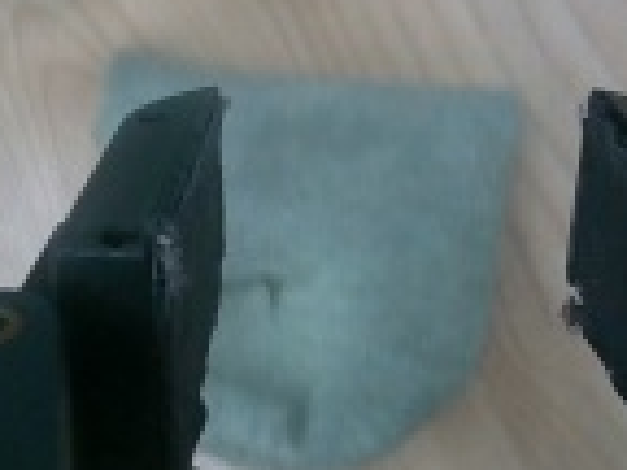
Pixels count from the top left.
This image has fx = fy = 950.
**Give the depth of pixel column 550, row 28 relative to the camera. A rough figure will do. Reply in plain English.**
Approximately 0.19 m.

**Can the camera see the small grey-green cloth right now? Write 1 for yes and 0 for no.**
1

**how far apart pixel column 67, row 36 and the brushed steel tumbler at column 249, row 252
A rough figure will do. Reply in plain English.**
There isn't a brushed steel tumbler in this view.

